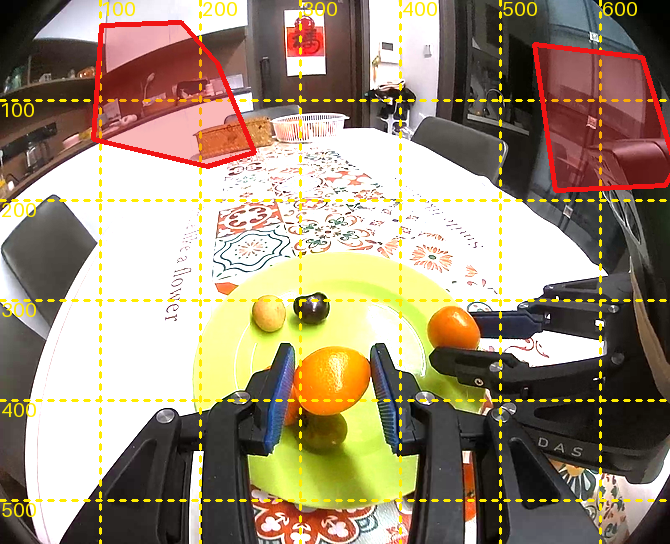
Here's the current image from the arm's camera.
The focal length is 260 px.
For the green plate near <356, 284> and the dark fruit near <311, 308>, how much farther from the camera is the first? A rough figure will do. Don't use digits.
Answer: Four centimetres.
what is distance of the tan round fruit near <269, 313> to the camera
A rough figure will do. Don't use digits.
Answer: Twenty centimetres.
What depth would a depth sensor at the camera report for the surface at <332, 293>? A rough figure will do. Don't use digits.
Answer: Twenty-four centimetres.
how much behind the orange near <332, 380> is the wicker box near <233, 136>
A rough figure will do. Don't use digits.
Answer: Fifty-eight centimetres.
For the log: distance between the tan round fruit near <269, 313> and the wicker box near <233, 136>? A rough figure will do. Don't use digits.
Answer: Seventy-five centimetres.
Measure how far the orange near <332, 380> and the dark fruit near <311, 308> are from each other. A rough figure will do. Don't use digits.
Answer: Ten centimetres.
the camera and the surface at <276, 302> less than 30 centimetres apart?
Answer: Yep.
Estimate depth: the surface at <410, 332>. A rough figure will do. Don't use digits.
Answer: Twenty centimetres.
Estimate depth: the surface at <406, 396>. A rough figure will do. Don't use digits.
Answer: Eight centimetres.
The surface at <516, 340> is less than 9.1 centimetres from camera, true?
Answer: Nope.
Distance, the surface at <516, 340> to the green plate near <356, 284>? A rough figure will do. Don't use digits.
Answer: Seventeen centimetres.
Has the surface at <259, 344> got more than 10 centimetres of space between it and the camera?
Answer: Yep.
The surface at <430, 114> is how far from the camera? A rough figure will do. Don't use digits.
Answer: One hundred fifty centimetres.
